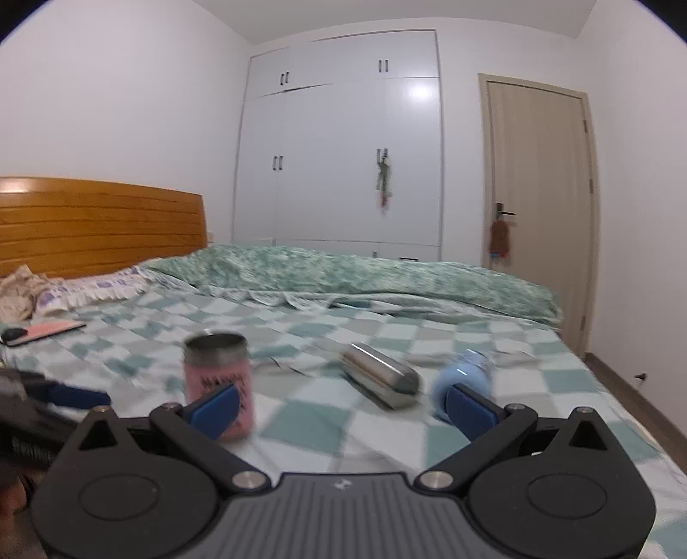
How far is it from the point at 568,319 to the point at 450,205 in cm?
121.6

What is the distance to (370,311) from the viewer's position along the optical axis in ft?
3.34

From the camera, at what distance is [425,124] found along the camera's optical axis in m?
2.02

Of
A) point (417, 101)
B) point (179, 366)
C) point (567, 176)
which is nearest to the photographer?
point (179, 366)

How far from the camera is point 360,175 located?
222.9 centimetres

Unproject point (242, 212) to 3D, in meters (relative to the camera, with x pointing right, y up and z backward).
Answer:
(-0.881, 0.857, -2.585)

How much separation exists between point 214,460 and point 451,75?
8.929ft

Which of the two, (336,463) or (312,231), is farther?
(312,231)

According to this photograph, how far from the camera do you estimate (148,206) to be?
164.8 centimetres

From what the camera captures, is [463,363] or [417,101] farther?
[417,101]

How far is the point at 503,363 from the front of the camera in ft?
1.87

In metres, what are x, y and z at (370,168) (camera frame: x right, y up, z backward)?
(0.194, 1.058, -2.197)

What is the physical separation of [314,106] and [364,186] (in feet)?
2.81

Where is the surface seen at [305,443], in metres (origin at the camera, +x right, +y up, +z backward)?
(-0.046, -0.152, -0.348)

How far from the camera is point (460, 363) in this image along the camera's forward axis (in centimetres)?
42.2

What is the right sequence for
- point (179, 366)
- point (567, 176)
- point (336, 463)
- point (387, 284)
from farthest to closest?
point (567, 176), point (387, 284), point (179, 366), point (336, 463)

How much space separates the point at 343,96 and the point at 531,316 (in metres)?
2.21

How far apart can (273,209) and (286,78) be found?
4.104ft

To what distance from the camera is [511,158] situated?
1878 mm

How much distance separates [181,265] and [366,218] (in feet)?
4.49

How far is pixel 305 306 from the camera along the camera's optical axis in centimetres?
108.0

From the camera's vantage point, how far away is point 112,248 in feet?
4.60

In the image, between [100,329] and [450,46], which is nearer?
[100,329]
